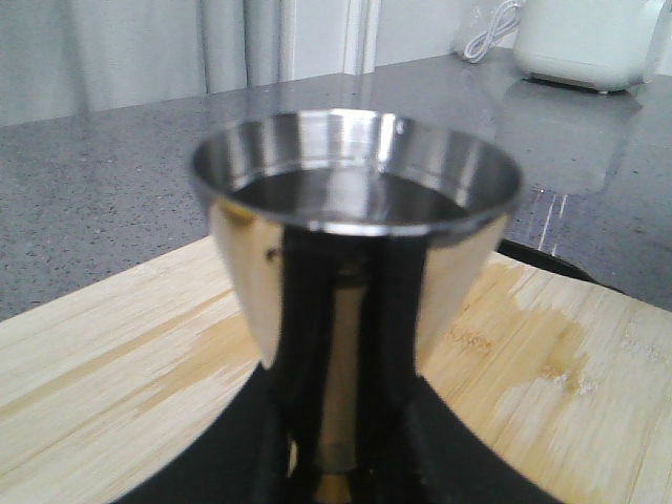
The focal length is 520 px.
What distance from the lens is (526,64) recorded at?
0.829m

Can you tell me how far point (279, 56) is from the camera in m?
0.712

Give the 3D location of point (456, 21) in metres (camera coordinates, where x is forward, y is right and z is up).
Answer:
(1.007, 0.231, 0.404)

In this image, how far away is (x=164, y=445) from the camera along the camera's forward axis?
0.171 m

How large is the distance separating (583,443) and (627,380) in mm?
46

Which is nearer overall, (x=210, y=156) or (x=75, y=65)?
(x=210, y=156)

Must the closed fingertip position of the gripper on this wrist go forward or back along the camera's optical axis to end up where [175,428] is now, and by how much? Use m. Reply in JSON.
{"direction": "forward", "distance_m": 0.060}

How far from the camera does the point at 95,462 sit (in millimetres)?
163

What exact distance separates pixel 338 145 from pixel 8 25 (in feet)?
1.557

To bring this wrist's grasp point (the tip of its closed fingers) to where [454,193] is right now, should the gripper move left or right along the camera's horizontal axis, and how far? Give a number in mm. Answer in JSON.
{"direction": "right", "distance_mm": 25}

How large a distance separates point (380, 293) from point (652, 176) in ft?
1.703

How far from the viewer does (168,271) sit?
258mm

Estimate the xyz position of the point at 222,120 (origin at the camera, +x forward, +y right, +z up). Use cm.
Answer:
(54.5, -12.1, 11.6)

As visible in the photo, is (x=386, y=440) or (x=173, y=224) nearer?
(x=386, y=440)

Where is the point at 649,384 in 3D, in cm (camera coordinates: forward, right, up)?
(21.1, 12.6, -6.2)

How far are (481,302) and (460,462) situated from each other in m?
0.193

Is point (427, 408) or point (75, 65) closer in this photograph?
point (427, 408)

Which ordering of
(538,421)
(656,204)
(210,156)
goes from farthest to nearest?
1. (656,204)
2. (538,421)
3. (210,156)

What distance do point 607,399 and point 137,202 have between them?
0.997 ft

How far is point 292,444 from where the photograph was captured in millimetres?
76

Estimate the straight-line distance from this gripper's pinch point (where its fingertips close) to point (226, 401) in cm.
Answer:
8.7

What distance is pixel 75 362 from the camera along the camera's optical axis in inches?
7.84

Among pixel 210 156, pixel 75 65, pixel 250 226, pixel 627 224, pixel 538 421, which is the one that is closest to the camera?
pixel 250 226

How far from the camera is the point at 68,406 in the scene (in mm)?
181

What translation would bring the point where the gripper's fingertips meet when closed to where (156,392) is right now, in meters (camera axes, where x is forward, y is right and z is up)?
(0.074, -0.065, -0.026)

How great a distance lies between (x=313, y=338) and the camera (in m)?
0.069
